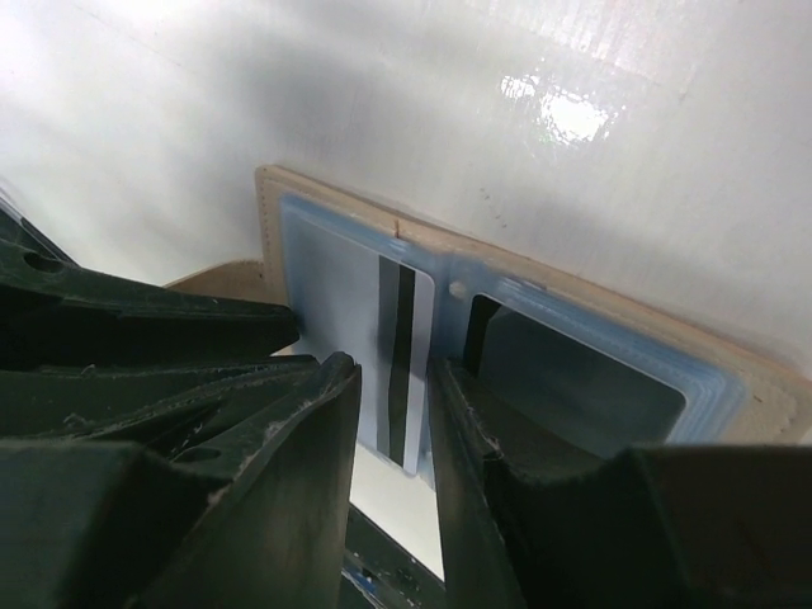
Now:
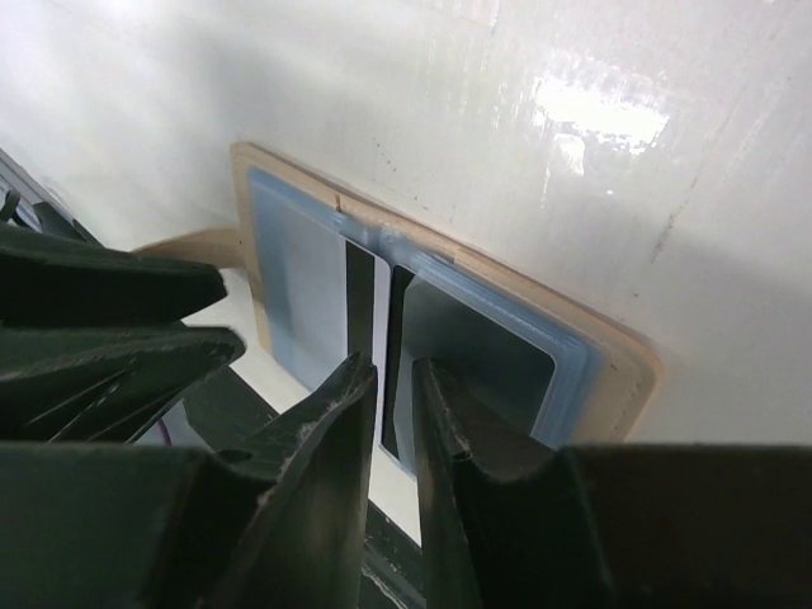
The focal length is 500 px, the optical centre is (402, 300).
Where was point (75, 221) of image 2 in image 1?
[25, 221]
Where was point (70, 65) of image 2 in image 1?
[41, 49]
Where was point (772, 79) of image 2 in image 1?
out of view
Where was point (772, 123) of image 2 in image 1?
out of view
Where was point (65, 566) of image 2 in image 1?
on the gripper
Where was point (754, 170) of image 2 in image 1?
out of view
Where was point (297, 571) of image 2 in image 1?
on the gripper
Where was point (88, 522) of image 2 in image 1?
on the gripper
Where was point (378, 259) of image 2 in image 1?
moved
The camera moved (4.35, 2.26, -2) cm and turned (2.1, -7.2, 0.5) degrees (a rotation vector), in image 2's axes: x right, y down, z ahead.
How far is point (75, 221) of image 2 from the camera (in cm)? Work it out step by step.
Same point in image 1: (25, 221)
Lens distortion: small
With the camera's turn undone = (25, 221) rotated by (-2.1, 7.2, -0.5) degrees = (116, 248)
Disparity in x = 116 - 75 = 41 px
Pixels from centre = 116 - 402 = -286 px
Depth = (focal length · move right - pixels from centre · move ahead) / disparity = (500 · 4.35 - (-286) · (-2)) / 41 = (2175 - 572) / 41 = 1603 / 41 = 39.1 cm
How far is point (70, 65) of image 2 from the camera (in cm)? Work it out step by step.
Same point in image 1: (41, 49)
Lens distortion: small
With the camera's turn undone = (41, 49) rotated by (-2.1, 7.2, -0.5) degrees = (132, 92)
Disparity in x = 132 - 70 = 62 px
Pixels from centre = 132 - 402 = -270 px
Depth = (focal length · move right - pixels from centre · move ahead) / disparity = (500 · 4.35 - (-270) · (-2)) / 62 = (2175 - 540) / 62 = 1635 / 62 = 26.4 cm
